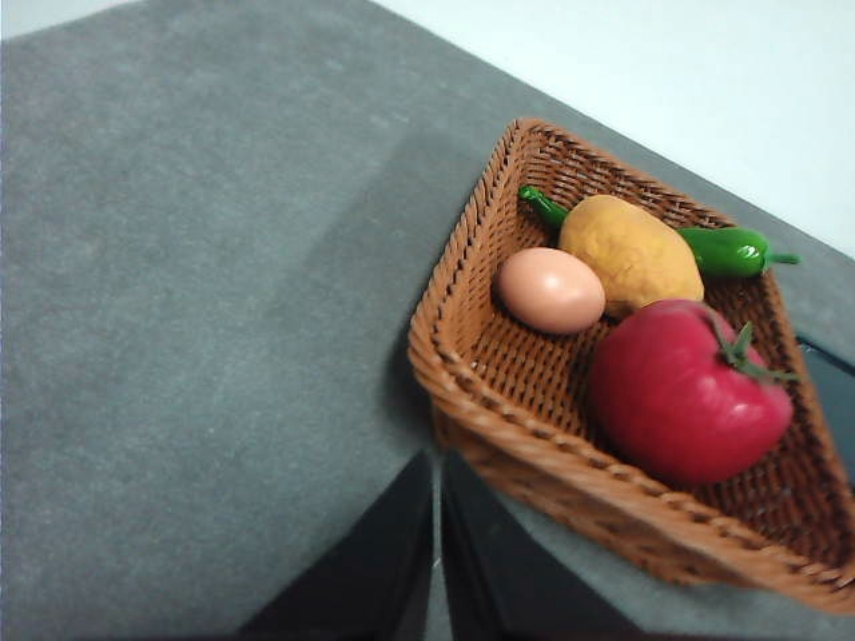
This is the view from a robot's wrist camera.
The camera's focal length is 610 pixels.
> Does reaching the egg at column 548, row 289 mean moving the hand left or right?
right
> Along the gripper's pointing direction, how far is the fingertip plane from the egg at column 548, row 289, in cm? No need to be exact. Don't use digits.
nineteen centimetres
